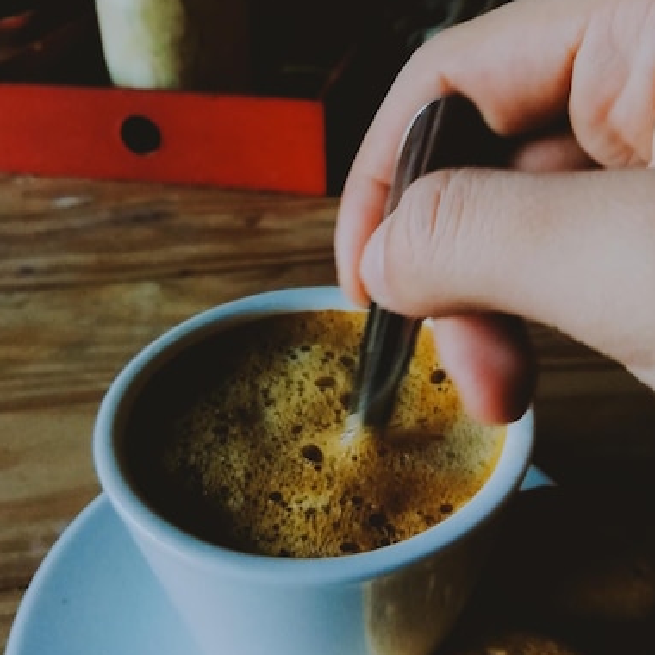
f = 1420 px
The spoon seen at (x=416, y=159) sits 341 millimeters from the camera.
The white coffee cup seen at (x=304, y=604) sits 272 millimeters from the camera.
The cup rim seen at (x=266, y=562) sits 271 millimeters from the camera.
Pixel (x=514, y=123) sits 382 millimeters from the camera.
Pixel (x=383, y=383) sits 311 millimeters from the camera.
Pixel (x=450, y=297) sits 289 millimeters from the camera.
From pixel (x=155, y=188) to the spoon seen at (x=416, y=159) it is 189 millimeters.
